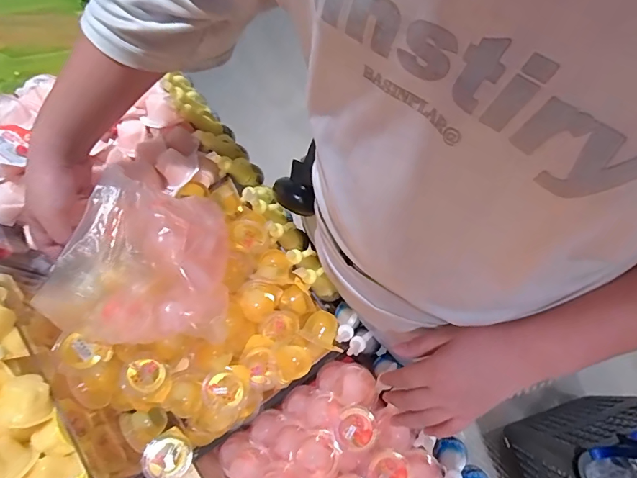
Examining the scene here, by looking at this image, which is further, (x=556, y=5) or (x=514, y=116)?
(x=514, y=116)

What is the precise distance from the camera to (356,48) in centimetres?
24.6

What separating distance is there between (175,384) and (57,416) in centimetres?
12.0

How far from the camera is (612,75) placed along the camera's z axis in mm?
153

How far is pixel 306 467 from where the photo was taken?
450 mm

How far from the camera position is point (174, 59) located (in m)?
0.435

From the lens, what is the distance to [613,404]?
3.339 feet

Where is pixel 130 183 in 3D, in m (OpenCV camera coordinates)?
(-0.221, -0.066, 0.500)

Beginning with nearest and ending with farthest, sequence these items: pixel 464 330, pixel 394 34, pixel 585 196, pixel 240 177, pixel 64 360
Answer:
pixel 585 196, pixel 394 34, pixel 464 330, pixel 64 360, pixel 240 177

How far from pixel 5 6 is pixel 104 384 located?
2.055 ft

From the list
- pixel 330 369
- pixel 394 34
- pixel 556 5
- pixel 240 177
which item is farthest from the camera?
pixel 240 177

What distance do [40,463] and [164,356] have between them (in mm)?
147

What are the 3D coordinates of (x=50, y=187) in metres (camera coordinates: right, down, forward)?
(-0.292, -0.056, 0.468)

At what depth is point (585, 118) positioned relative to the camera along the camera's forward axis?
16.8 cm

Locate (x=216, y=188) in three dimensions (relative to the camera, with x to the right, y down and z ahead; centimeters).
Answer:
(-15.1, -7.5, 61.8)

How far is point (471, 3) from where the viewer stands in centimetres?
17.6

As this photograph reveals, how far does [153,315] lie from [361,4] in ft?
1.244

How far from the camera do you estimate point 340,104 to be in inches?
11.87

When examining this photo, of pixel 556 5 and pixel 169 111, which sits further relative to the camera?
pixel 169 111

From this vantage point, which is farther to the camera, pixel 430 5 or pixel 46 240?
pixel 46 240

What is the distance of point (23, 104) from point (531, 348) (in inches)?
28.49

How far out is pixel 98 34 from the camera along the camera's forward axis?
40.9cm

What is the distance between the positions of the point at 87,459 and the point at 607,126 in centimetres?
54.2
